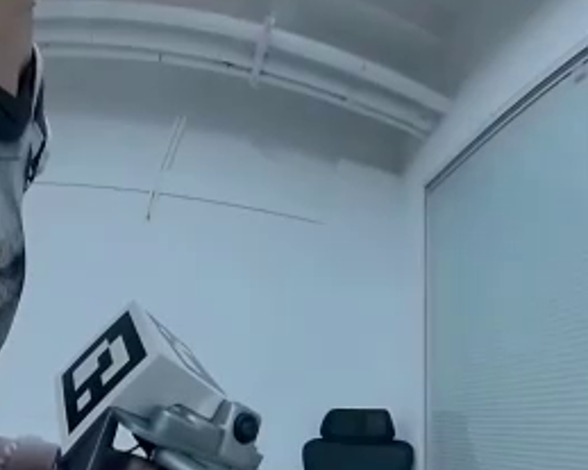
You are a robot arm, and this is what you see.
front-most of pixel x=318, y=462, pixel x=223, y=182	pixel x=318, y=462
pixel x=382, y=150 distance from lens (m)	2.21
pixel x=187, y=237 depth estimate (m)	1.80
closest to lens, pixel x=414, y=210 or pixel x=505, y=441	pixel x=505, y=441
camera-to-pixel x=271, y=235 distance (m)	1.85
